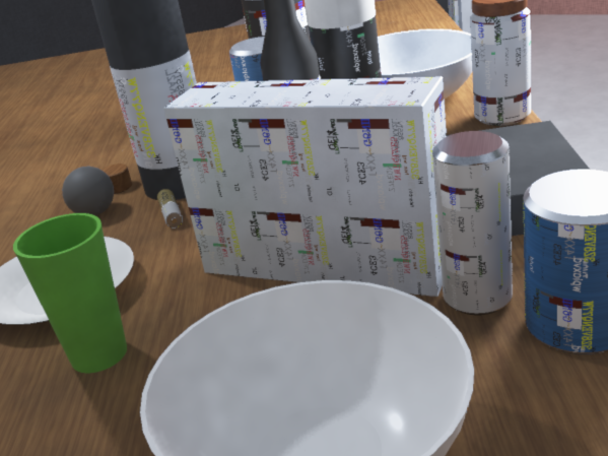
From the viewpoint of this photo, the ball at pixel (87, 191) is 81.4 centimetres away.
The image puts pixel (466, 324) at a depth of 58.0 centimetres.
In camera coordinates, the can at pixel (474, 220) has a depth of 54.3 centimetres.
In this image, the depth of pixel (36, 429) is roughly 54.5 centimetres.
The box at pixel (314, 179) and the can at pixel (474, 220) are 13.3 centimetres apart.
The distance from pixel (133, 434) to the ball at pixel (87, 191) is 36.1 centimetres.
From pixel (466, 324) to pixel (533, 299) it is 6.3 centimetres.
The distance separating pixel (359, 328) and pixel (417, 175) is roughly 12.4 centimetres.
